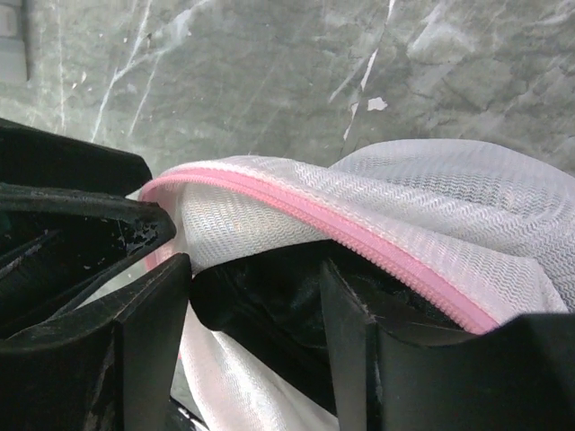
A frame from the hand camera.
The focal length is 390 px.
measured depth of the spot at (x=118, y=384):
0.078 metres.
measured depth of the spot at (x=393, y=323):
0.080 metres.
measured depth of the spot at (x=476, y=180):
0.108 metres.
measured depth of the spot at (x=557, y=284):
0.092 metres.
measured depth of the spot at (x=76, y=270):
0.121 metres.
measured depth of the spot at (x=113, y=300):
0.094 metres.
